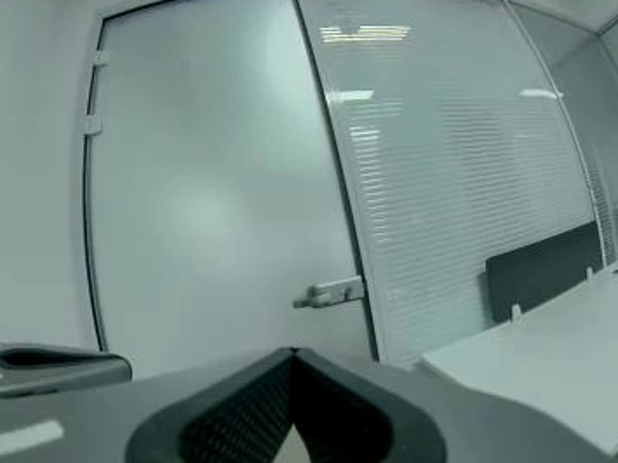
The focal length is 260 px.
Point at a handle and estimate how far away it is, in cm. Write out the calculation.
Location: (333, 296)
Edge pixels: (295, 300), (362, 288)
Span in pixels = √((362 - 295)² + (300 - 288)²) = 68 px
Actual span ≈ 19.9 cm
Depth = focal length × actual span / span in pixels = 260 × 19.9 / 68 = 76.1 cm
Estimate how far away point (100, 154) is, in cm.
78.6
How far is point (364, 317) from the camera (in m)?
0.755
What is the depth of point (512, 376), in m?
0.433
